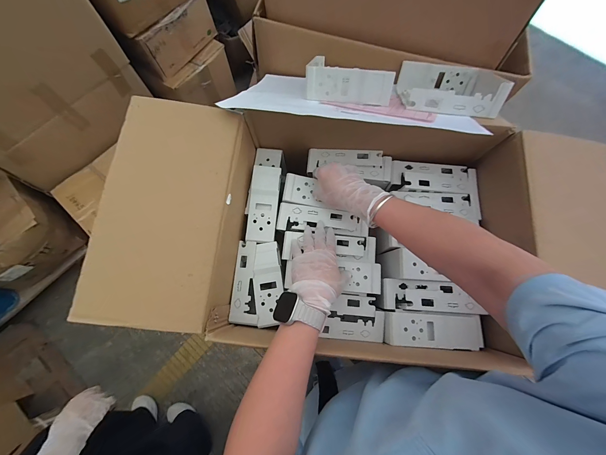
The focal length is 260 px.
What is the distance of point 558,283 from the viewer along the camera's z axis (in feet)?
0.755

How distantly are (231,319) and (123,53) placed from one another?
1095 mm

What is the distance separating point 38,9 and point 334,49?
2.892 feet

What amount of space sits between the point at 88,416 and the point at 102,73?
42.44 inches

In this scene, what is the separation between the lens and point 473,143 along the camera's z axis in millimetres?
484

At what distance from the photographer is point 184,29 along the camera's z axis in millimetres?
1052

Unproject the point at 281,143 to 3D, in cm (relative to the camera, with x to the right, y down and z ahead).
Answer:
(-4.4, -16.8, 52.3)

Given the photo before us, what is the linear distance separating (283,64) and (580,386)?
641mm

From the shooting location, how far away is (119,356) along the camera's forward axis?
1.130 metres

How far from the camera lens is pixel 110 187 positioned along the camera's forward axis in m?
0.371

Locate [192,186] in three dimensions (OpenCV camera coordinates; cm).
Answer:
(-16.7, -6.2, 39.1)

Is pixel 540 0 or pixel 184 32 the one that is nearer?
pixel 540 0

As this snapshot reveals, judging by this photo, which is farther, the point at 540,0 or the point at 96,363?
the point at 96,363

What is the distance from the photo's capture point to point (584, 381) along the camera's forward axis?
0.617 ft

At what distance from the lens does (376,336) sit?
443 millimetres

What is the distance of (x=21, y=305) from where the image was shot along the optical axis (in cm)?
110.6

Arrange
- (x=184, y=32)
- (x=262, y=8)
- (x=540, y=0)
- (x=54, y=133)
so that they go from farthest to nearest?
(x=184, y=32) → (x=54, y=133) → (x=262, y=8) → (x=540, y=0)

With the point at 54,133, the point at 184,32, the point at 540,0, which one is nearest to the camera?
the point at 540,0

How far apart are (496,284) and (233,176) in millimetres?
375

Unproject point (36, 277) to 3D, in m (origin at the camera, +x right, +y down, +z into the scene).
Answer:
(-1.110, 0.210, 1.080)

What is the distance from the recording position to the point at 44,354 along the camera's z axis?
43.19 inches

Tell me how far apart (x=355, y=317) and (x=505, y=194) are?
31.8cm

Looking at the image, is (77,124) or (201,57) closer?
(77,124)
